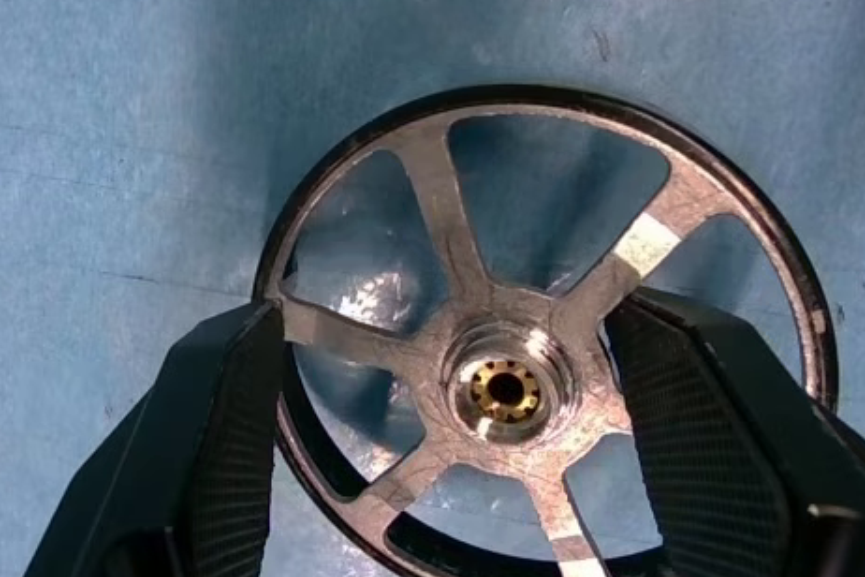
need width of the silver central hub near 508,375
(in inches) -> 0.7 in
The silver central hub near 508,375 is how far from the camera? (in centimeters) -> 10.5 cm
